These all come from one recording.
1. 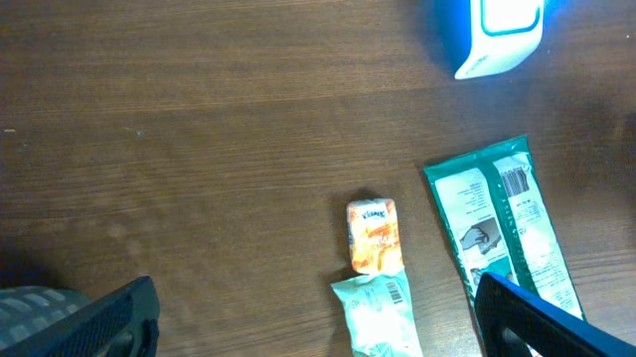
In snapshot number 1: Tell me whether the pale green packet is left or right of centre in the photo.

Right.

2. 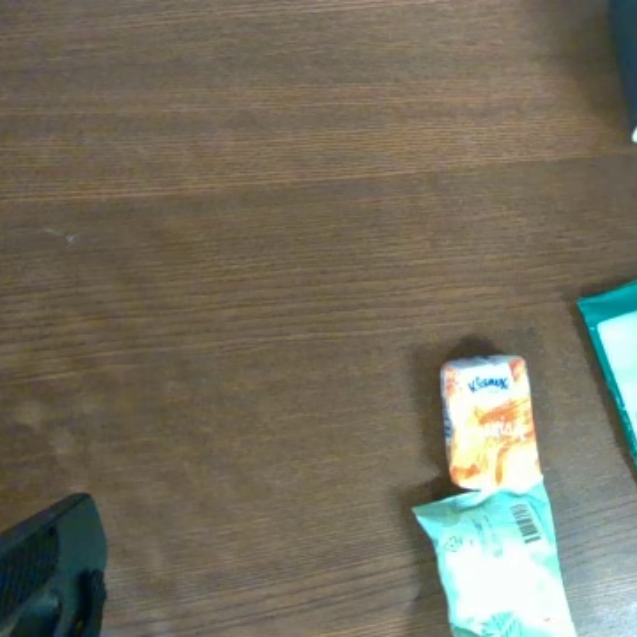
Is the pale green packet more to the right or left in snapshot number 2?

Right.

